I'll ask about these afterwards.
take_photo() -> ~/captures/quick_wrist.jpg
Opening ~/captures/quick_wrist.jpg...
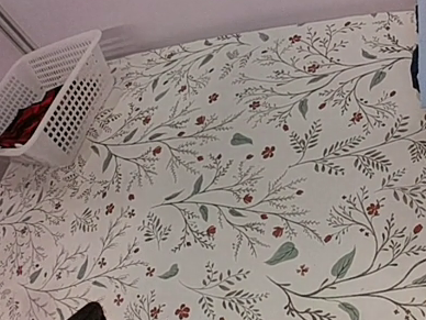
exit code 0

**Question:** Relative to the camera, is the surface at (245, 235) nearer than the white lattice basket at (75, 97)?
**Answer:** yes

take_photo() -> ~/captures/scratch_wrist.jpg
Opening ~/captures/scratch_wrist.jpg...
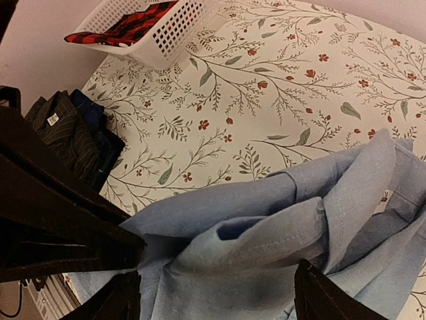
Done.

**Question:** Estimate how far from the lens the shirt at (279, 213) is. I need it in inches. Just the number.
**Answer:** 3.2

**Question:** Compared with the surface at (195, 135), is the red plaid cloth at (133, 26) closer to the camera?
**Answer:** no

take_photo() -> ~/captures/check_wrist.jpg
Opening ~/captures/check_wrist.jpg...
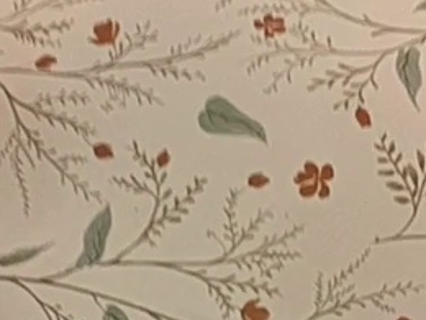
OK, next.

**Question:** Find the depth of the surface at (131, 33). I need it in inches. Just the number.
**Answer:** 10.6

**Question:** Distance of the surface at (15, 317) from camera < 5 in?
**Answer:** no

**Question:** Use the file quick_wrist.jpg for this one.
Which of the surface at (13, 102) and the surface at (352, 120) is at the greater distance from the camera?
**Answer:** surface at (13, 102)

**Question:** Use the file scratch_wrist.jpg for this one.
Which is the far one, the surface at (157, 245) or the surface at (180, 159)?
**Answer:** surface at (180, 159)

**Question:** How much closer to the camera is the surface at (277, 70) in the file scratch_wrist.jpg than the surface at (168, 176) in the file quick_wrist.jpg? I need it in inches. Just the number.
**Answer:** 6.6

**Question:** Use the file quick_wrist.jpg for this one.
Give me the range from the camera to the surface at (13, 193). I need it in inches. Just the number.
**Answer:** 26.6

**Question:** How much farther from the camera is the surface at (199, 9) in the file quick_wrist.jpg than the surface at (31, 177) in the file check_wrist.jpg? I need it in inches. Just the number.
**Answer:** 13.7

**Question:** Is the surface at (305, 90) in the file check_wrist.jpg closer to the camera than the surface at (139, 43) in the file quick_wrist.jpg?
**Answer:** yes

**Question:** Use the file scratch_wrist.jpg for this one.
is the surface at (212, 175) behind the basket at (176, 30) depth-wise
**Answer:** no

